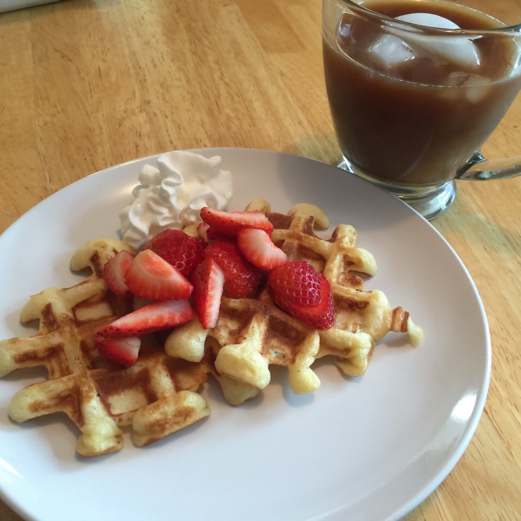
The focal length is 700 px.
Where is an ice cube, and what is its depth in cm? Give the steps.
Location: (442, 43)
Edges: (401, 15), (479, 63)
Size in the image = √((479 - 401)² + (63 - 15)²) = 92 px
Actual size ≈ 4.1 cm
Depth = focal length × actual size / size in the image = 700 × 4.1 / 92 = 31.2 cm
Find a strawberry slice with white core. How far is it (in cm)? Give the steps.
Location: (150, 319)
Edges: (98, 333), (190, 307)
Size in the image = √((190 - 98)² + (333 - 307)²) = 96 px
Actual size ≈ 4.1 cm
Depth = focal length × actual size / size in the image = 700 × 4.1 / 96 = 29.9 cm
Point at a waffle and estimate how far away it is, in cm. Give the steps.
Location: (288, 334)
Edges: (171, 355), (376, 272)
Size in the image = √((376 - 171)² + (355 - 272)²) = 221 px
Actual size ≈ 9.8 cm
Depth = focal length × actual size / size in the image = 700 × 9.8 / 221 = 31.0 cm
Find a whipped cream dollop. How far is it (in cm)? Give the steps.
Location: (174, 195)
Edges: (121, 228), (220, 165)
Size in the image = √((220 - 121)² + (228 - 165)²) = 117 px
Actual size ≈ 6.0 cm
Depth = focal length × actual size / size in the image = 700 × 6.0 / 117 = 35.9 cm
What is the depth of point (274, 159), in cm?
38.9
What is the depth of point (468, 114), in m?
0.33
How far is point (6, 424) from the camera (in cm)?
28.5
